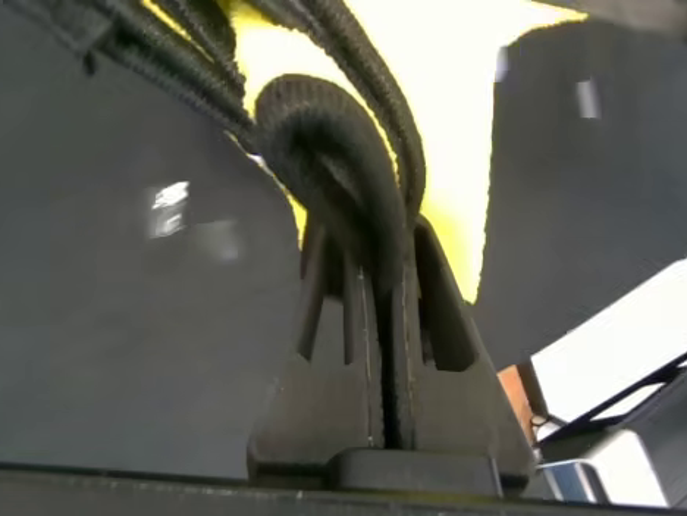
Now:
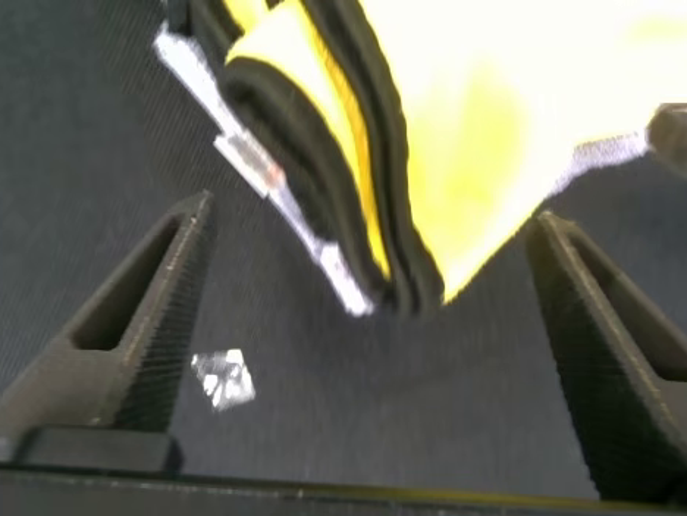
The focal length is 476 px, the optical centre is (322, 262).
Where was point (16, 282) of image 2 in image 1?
[70, 155]
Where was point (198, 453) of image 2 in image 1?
[200, 291]
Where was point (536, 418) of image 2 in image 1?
hidden
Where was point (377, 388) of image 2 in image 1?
hidden
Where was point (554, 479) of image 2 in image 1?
hidden
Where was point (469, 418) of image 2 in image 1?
hidden
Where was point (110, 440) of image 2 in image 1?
on the gripper
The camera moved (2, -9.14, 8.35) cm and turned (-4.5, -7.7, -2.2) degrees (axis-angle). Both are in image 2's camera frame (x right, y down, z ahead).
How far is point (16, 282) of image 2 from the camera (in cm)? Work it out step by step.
Match in image 1: (70, 155)
Lens distortion: small
With the camera's turn undone = (70, 155) rotated by (4.5, 7.7, 2.2) degrees = (147, 114)
Disparity in y = 114 − 282 = -168 px
Pixels from centre = 114 − 262 = -148 px
Depth = (focal length × move down − pixels from centre × move ahead) ÷ disparity = (476 × (-9.14) − (-148) × 8.35) ÷ (-168) = (-4350.64 − (-1235.8)) ÷ (-168) = -3114.84 ÷ (-168) = 18.5 cm
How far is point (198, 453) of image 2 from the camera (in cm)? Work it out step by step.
Match in image 1: (200, 291)
Lens distortion: small
With the camera's turn undone = (200, 291) rotated by (4.5, 7.7, 2.2) degrees = (266, 250)
Disparity in y = 250 − 453 = -203 px
Pixels from centre = 250 − 262 = -12 px
Depth = (focal length × move down − pixels from centre × move ahead) ÷ disparity = (476 × (-9.14) − (-12) × 8.35) ÷ (-203) = (-4350.64 − (-100.2)) ÷ (-203) = -4250.44 ÷ (-203) = 20.9 cm
